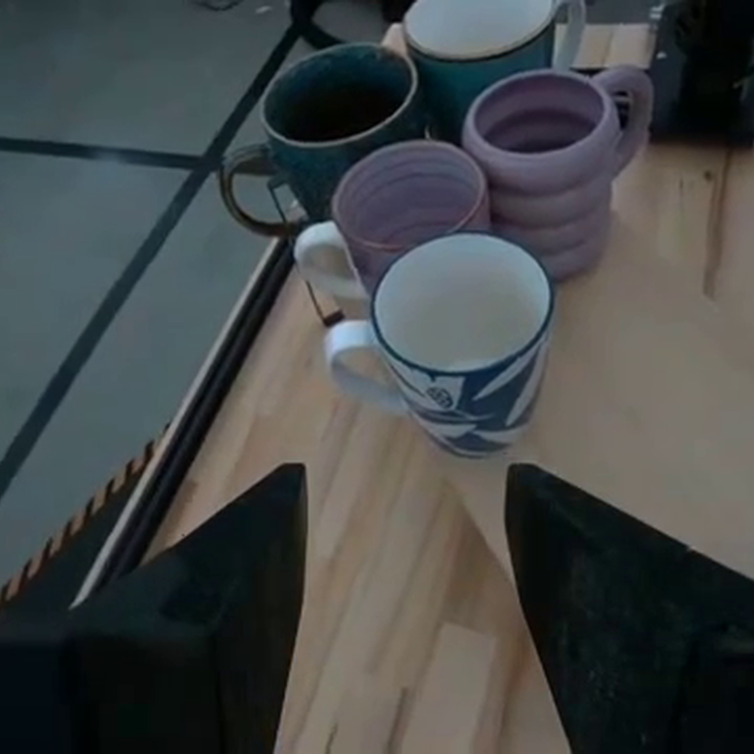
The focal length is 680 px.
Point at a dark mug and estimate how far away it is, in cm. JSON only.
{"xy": [340, 107], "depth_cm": 46.4}
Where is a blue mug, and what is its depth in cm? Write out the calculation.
Location: (457, 331)
Edges: (377, 287), (540, 382)
Size in pixels = sqrt((540 - 377)^2 + (382 - 287)^2) = 189 px
Real size: about 8.9 cm
Depth = focal length * real size / size in pixels = 680 * 8.9 / 189 = 32.0 cm
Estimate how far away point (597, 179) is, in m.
0.378
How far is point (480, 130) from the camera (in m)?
0.393
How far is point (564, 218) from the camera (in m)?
0.394
